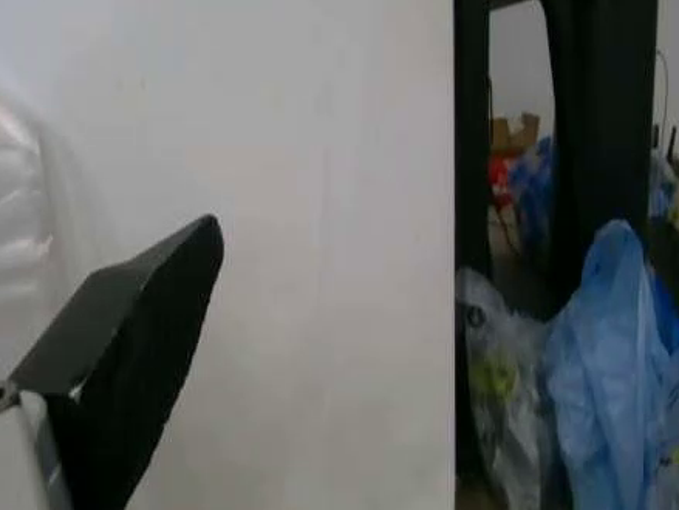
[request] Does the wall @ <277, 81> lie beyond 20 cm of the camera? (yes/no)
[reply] Yes
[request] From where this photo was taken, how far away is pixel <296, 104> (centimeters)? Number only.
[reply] 41.5
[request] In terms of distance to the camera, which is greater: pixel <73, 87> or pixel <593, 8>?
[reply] pixel <593, 8>
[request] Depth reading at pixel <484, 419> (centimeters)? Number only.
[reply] 69.8
